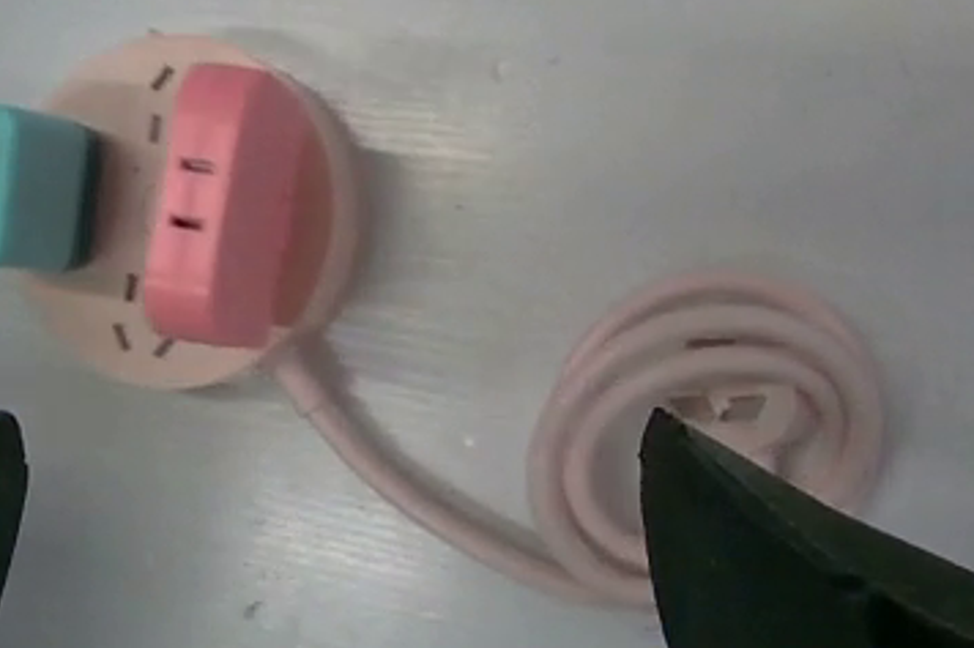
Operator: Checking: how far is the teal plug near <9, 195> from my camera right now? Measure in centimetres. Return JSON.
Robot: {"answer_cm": 26.5}
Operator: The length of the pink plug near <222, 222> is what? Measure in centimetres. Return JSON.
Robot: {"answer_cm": 6.4}
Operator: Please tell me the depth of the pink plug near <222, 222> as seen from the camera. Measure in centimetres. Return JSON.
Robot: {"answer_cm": 24.2}
